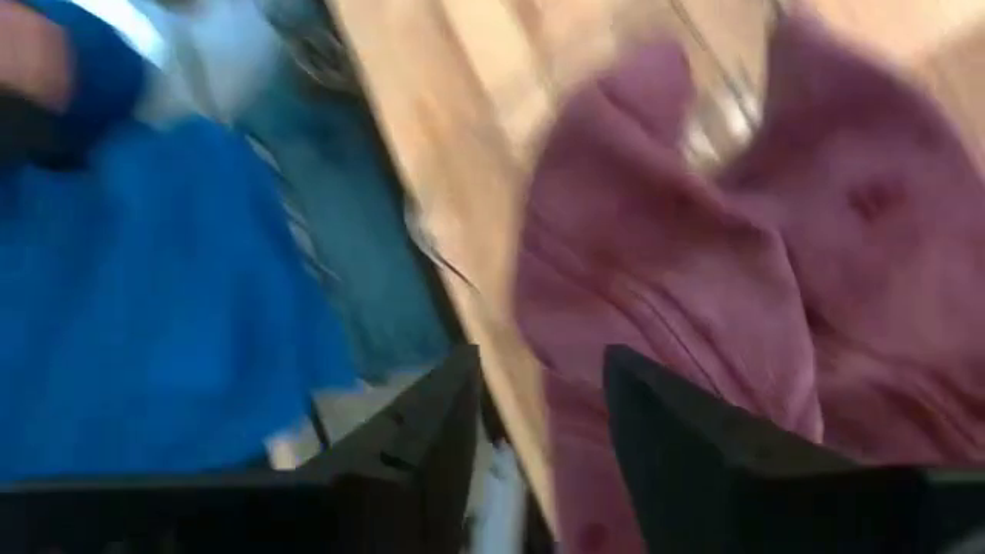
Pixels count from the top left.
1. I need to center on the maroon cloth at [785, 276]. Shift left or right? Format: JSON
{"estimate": "right"}
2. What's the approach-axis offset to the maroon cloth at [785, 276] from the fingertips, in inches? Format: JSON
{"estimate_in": 5.3}
